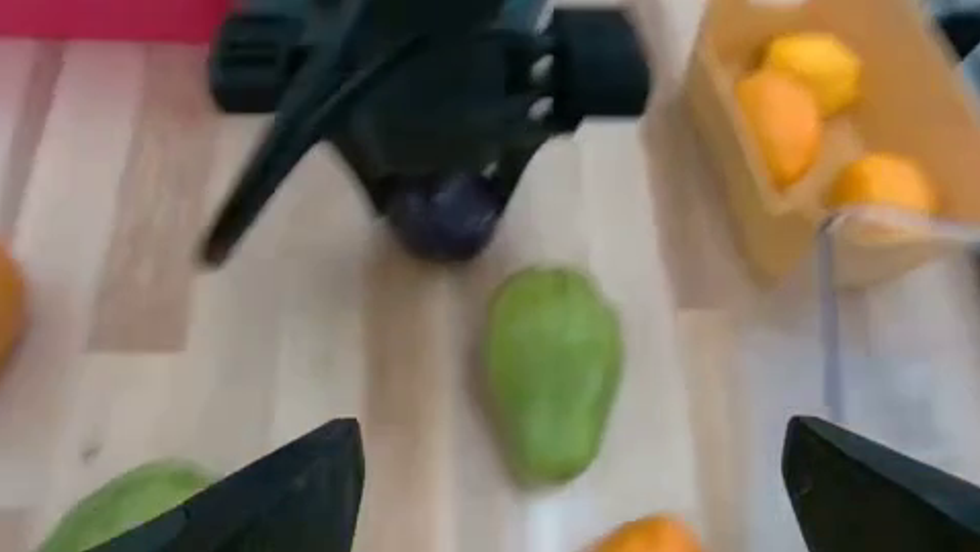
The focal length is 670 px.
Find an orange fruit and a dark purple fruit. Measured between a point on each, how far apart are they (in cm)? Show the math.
Orange fruit: at (776, 99), depth: about 40.2 cm
Dark purple fruit: at (443, 212), depth: about 33.6 cm
Offset across the image: about 21.0 cm
Depth offset = 40.2 - 33.6 = 6.6 cm
Distance = sqrt(offset across the image^2 + depth offset^2) = sqrt(21.0^2 + 6.6^2) = 22.0 cm
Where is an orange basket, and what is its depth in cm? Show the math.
Location: (917, 115)
Edges: (707, 157), (955, 66)
Span in the image = sqrt((955 - 707)^2 + (157 - 66)^2) = 264 px
Physical span: about 15.7 cm
Distance = focal length * physical span / span in the image = 670 * 15.7 / 264 = 39.8 cm
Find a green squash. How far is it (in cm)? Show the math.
Location: (552, 325)
Edges: (553, 269), (553, 483)
Span in the image = 483 - 269 = 214 px
Physical span: about 10.1 cm
Distance = focal length * physical span / span in the image = 670 * 10.1 / 214 = 31.6 cm
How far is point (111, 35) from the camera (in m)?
0.395
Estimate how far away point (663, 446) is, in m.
0.355
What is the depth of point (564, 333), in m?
0.312
